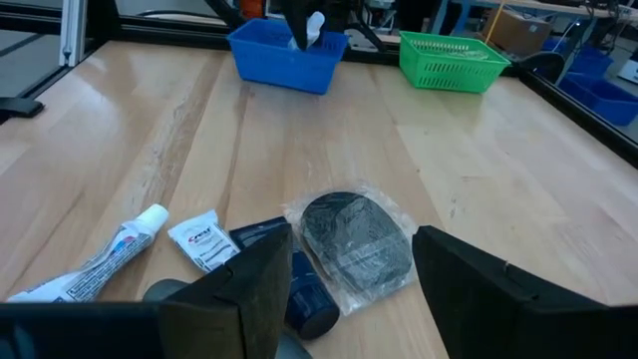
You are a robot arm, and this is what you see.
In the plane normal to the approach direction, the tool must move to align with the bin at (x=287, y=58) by 5.6cm left and 5.7cm up.
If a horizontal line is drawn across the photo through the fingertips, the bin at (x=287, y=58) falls above it.
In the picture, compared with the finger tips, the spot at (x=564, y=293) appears lower.
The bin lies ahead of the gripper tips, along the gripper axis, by 35.1cm.
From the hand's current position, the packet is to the right.
